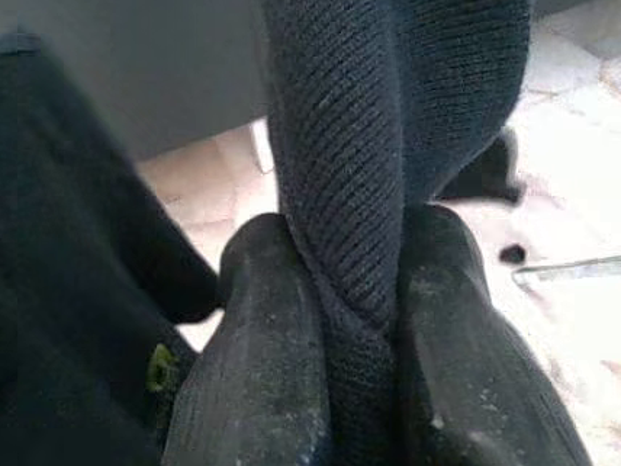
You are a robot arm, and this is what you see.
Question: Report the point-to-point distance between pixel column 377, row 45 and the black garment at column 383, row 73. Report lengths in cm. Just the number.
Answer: 0.4

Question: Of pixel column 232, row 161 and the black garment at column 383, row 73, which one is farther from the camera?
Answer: pixel column 232, row 161

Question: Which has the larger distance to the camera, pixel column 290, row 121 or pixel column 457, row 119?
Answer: pixel column 457, row 119

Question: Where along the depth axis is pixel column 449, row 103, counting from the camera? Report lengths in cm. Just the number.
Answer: 9.1

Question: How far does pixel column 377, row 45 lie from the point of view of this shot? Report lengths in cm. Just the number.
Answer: 7.1

